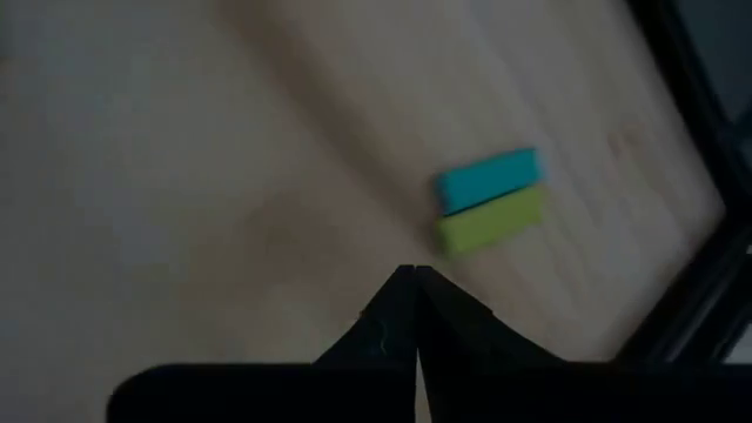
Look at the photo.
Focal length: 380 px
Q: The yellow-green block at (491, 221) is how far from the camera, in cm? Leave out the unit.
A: 24.6
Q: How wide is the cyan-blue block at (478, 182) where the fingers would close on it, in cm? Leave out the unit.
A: 2.5
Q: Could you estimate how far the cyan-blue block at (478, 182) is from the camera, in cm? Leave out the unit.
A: 24.2
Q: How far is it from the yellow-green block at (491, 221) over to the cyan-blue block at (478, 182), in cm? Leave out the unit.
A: 2.7
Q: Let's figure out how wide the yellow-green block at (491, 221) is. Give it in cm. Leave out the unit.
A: 2.4
